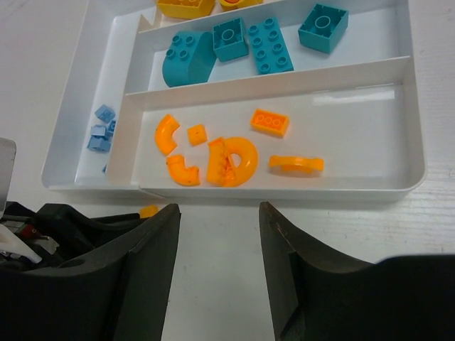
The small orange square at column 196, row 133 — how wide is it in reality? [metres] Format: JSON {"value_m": 0.018}
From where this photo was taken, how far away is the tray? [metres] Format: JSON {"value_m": 0.239}
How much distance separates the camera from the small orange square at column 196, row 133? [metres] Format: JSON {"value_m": 0.275}
